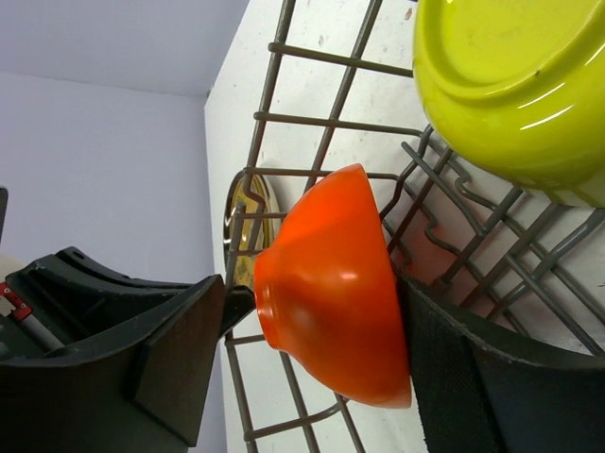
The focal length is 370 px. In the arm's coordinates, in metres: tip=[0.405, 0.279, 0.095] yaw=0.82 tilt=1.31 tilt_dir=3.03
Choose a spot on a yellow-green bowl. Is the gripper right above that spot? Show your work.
Yellow-green bowl: at (510, 85)
Where the gripper would land: (306, 277)
Offset right in the image ≈ 0.076 m
Offset up in the image ≈ 0.053 m
Image right, in the arm's axes = (cos(yaw), sin(yaw)) = (cos(0.82), sin(0.82)) = (0.682, 0.731)
Image up, in the arm's axes = (-sin(yaw), cos(yaw)) = (-0.731, 0.682)
Move = offset right × image right + offset up × image up = 0.076 × (0.682, 0.731) + 0.053 × (-0.731, 0.682) = (0.013, 0.092) m
New position = tip + move = (0.405, 0.279) + (0.013, 0.092) = (0.418, 0.371) m
Length of the move = √(0.013² + 0.092²) = 0.093 m
Lined up (within 0.02 m)? 0.093 ≥ 0.02, so no
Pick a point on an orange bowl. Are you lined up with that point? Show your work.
Orange bowl: at (327, 283)
Where the gripper would land: (306, 277)
Offset right in the image ≈ 0.023 m
Offset up in the image ≈ 0.001 m
Image right, in the arm's axes = (cos(yaw), sin(yaw)) = (cos(0.82), sin(0.82)) = (0.682, 0.731)
Image up, in the arm's axes = (-sin(yaw), cos(yaw)) = (-0.731, 0.682)
Move = offset right × image right + offset up × image up = 0.023 × (0.682, 0.731) + 0.001 × (-0.731, 0.682) = (0.015, 0.017) m
New position = tip + move = (0.405, 0.279) + (0.015, 0.017) = (0.420, 0.296) m
Length of the move = √(0.015² + 0.017²) = 0.023 m
Lined up (within 0.02 m)? 0.023 ≥ 0.02, so no
